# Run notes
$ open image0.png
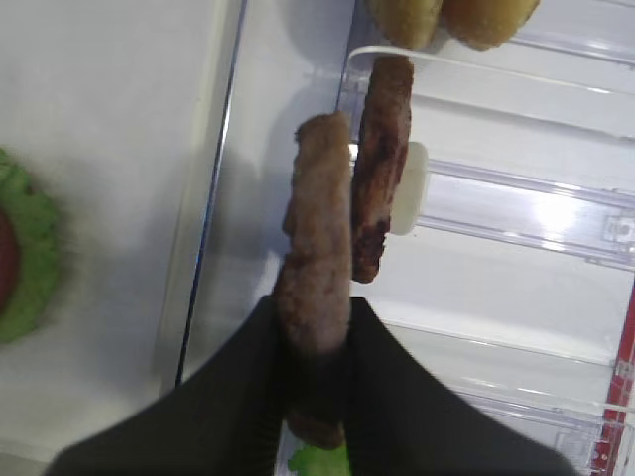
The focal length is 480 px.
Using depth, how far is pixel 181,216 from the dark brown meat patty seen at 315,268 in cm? 17.0 centimetres
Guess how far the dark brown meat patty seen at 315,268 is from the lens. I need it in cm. 10.0 centimetres
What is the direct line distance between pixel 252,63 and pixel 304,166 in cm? 16.1 centimetres
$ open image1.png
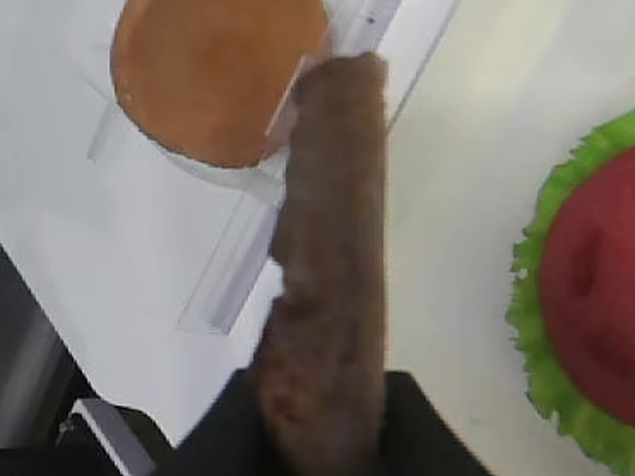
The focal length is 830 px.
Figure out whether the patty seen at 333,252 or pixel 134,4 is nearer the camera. the patty seen at 333,252
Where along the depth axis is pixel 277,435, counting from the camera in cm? 10.2 centimetres
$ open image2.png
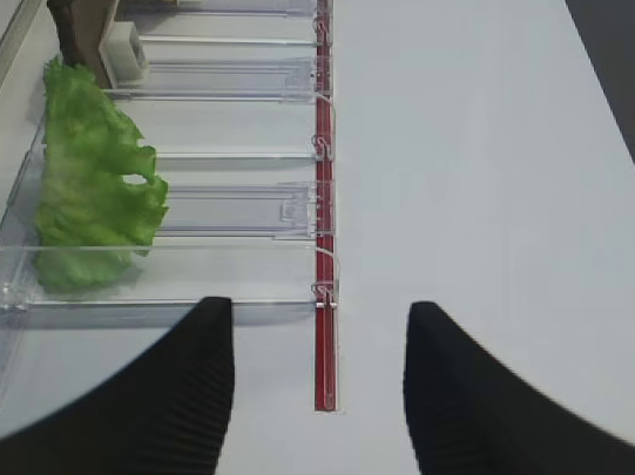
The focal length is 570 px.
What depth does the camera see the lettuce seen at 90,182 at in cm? 28.4 centimetres
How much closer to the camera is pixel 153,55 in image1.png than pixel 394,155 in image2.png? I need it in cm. 5.0 centimetres
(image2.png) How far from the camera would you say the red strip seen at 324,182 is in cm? 36.1 centimetres
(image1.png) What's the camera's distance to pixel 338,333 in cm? 9.9 centimetres
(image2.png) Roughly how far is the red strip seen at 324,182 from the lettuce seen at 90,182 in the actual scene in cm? 13.9 centimetres
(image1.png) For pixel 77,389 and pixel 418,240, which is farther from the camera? pixel 77,389
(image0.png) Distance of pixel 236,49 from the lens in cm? 24.7 centimetres
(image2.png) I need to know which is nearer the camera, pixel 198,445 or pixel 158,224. pixel 198,445
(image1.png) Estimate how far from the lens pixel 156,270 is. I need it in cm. 46.2 centimetres
